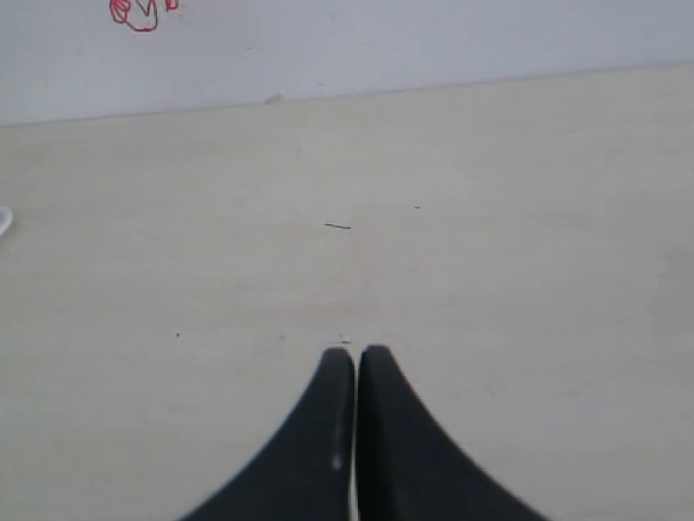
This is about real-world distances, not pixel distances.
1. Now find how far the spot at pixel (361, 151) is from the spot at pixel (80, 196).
Just about 27.8 centimetres.
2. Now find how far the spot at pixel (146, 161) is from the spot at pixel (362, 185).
Just about 25.1 centimetres.
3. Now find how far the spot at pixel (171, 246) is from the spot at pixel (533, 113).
Just about 35.3 centimetres.
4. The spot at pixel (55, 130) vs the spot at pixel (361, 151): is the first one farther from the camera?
Yep
